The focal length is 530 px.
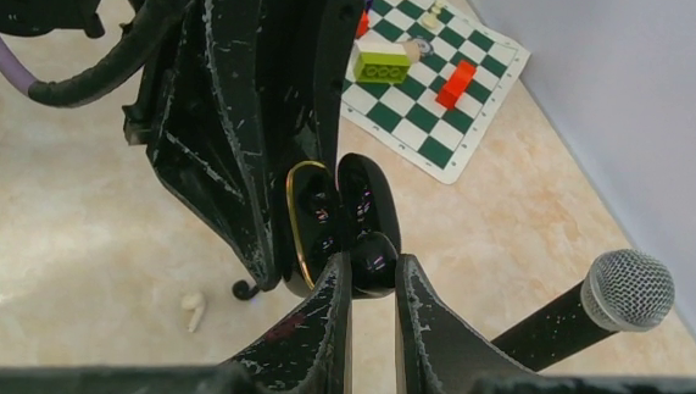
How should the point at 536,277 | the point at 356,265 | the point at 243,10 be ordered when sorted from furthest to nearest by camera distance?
the point at 536,277
the point at 243,10
the point at 356,265

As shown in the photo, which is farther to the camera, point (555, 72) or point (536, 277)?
point (555, 72)

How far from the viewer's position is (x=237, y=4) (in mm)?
193

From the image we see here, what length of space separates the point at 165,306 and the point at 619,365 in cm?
45.4

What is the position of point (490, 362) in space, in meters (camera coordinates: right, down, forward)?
(0.021, 0.025, 0.077)

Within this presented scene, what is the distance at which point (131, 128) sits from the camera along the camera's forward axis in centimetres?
23.8

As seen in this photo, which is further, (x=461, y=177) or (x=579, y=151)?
(x=579, y=151)

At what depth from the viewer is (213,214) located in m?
0.235

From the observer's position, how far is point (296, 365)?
0.077 m

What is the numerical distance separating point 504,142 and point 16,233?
1.748 feet

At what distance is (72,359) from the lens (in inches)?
15.63

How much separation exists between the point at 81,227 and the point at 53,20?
0.735 feet

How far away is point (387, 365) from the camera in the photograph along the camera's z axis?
0.461m

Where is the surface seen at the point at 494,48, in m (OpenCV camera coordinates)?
(0.223, -0.226, 0.786)

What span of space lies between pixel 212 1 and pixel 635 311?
0.893 ft

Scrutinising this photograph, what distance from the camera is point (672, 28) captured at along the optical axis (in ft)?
1.921

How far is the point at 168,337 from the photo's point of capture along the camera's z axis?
1.392 ft

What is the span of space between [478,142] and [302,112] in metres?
0.462

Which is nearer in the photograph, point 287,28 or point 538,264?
point 287,28

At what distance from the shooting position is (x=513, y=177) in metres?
0.644

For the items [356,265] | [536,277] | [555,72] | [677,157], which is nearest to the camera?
[356,265]

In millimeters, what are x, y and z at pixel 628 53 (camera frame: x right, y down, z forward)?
(357, -183, 639)

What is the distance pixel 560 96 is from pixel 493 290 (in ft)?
1.165
